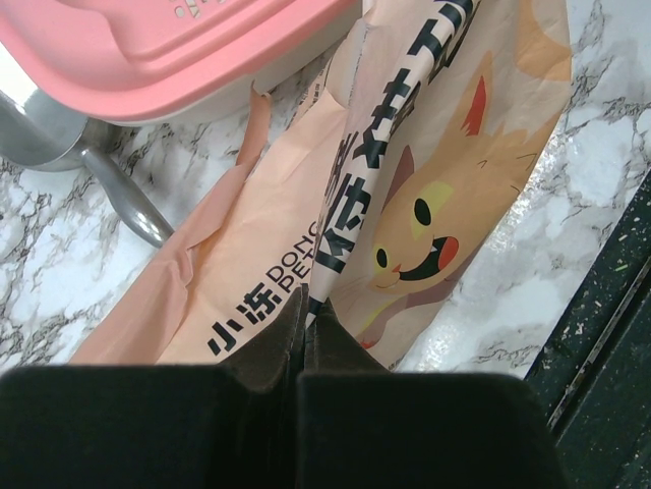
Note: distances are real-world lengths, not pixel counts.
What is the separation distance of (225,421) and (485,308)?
0.24m

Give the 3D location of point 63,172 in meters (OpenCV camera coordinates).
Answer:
(-0.195, -0.056, 0.291)

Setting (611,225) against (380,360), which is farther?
(611,225)

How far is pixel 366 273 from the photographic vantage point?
5.90 inches

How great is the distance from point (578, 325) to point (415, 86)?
242 millimetres

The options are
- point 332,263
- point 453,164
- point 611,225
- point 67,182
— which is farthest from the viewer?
point 67,182

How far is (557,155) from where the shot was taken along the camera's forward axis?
25.5 cm

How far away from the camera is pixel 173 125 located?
28.3cm

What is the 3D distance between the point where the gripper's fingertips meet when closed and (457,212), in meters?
0.07

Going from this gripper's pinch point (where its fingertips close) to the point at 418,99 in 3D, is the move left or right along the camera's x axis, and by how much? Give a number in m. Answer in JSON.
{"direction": "right", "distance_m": 0.032}

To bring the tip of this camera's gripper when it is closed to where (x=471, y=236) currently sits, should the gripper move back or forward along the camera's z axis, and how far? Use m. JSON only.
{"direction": "forward", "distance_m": 0.029}

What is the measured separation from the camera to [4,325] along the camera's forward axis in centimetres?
29.3

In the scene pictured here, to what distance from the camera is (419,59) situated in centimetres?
9.7

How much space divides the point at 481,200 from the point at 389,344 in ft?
0.26

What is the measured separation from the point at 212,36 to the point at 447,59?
0.390 feet

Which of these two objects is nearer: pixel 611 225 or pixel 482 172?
pixel 482 172

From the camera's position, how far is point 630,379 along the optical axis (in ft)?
0.82

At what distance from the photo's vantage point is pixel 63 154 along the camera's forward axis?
244 millimetres

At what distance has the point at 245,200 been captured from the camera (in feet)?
0.78

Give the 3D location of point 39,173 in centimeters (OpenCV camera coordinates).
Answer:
(-21.5, -5.6, 29.3)

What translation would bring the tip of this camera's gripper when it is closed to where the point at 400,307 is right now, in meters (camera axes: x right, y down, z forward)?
(0.039, 0.007, 0.031)

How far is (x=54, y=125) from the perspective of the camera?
0.29 meters

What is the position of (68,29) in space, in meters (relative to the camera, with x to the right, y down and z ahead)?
(-0.116, -0.098, 0.175)

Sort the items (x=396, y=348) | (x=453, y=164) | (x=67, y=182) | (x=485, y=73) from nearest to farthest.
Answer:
(x=485, y=73) < (x=453, y=164) < (x=396, y=348) < (x=67, y=182)

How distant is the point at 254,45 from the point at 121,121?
77 millimetres

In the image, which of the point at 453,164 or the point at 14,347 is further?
the point at 14,347

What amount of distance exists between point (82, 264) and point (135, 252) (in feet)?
0.14
